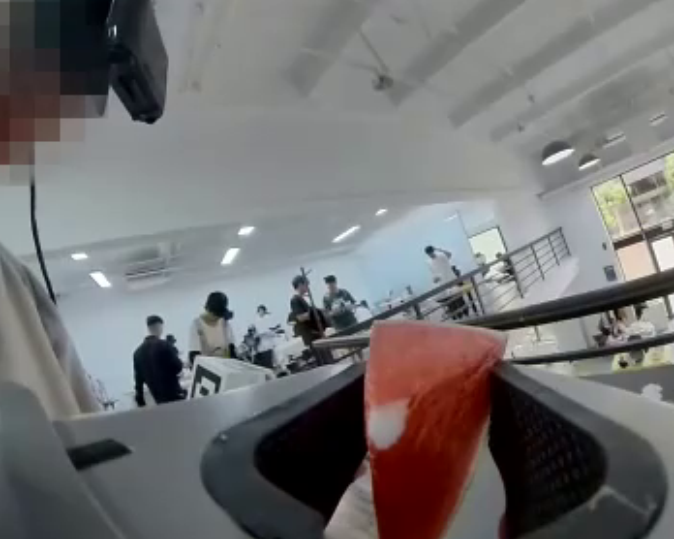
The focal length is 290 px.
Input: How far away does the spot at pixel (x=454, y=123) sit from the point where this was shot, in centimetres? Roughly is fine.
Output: The spot at pixel (x=454, y=123) lies at roughly 464 cm from the camera.
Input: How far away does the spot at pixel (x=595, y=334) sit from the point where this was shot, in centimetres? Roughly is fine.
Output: The spot at pixel (x=595, y=334) lies at roughly 594 cm from the camera.
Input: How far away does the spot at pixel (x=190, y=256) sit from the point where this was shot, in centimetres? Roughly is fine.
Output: The spot at pixel (x=190, y=256) lies at roughly 693 cm from the camera.
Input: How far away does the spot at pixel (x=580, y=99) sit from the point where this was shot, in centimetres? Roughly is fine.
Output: The spot at pixel (x=580, y=99) lies at roughly 383 cm from the camera.
